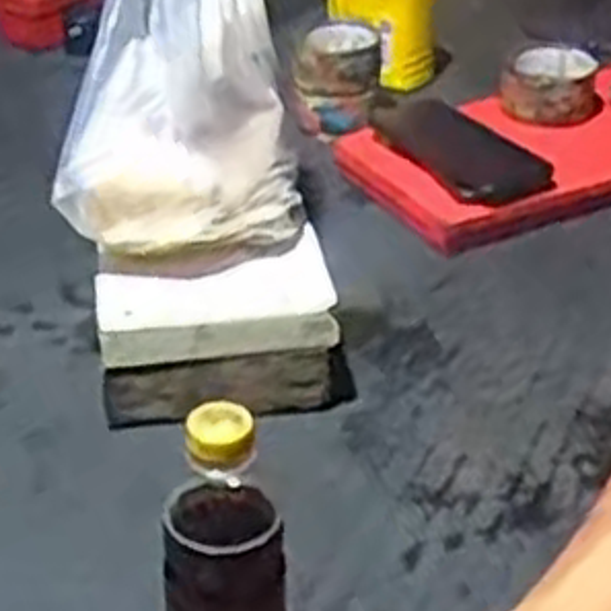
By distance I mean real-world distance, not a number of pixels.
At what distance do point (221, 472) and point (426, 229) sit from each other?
1.637 ft

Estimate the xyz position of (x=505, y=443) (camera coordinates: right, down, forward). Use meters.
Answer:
(0.128, 0.088, 0.851)

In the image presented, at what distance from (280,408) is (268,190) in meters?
0.14

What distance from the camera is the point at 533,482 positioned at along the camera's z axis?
819 millimetres

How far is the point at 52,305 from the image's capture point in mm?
967

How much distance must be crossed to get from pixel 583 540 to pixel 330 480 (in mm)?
428

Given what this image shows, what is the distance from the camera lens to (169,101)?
84.6cm

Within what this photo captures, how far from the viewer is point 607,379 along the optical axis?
90.1 cm

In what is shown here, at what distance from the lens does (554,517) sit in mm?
794

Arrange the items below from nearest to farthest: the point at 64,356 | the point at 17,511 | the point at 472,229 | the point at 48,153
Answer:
1. the point at 17,511
2. the point at 64,356
3. the point at 472,229
4. the point at 48,153

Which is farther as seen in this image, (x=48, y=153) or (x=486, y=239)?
(x=48, y=153)

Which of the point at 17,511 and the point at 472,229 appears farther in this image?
the point at 472,229

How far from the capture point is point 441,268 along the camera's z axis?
102.5 cm

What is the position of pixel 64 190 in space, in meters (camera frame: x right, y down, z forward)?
(-0.153, -0.073, 0.821)

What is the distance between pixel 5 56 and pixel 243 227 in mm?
627

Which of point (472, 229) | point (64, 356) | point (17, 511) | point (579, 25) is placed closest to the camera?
point (17, 511)

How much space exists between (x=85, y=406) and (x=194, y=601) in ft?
1.01

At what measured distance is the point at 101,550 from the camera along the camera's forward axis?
0.77 m

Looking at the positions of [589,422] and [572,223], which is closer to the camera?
[589,422]

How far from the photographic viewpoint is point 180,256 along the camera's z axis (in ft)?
2.81

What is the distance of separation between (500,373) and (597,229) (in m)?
0.20

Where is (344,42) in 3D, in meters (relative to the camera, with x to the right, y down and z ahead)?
(0.035, -0.237, 1.162)

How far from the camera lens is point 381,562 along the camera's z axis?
2.495ft
